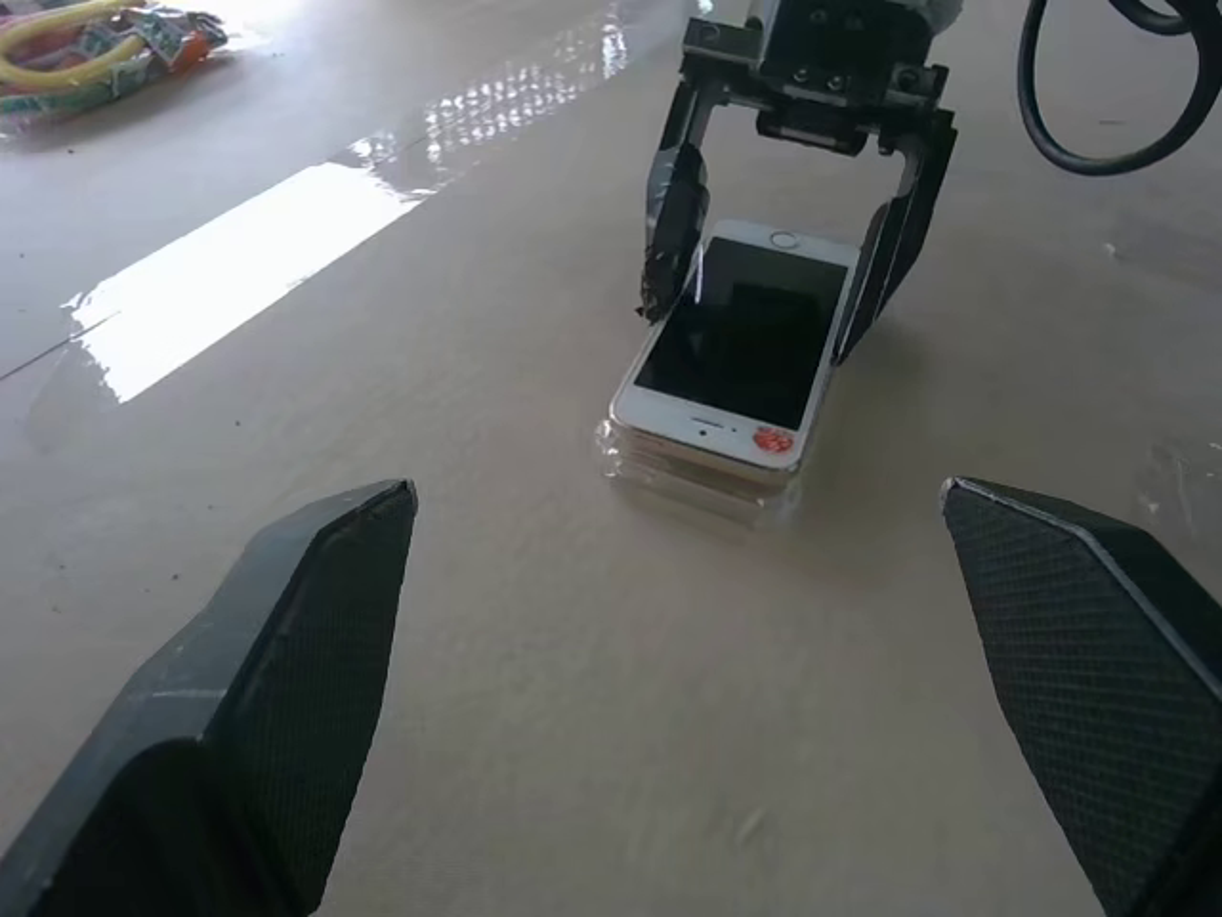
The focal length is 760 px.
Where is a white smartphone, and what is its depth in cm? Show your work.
Pixel: (728, 381)
Endpoints: (666, 318), (831, 366)
Size in pixels = √((831 − 666)² + (366 − 318)²) = 172 px
True size ≈ 5.3 cm
Distance = focal length × true size ÷ size in pixels = 760 × 5.3 ÷ 172 = 23.4 cm
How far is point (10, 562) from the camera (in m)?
0.19
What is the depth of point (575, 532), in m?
0.20
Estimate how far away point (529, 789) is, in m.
0.15
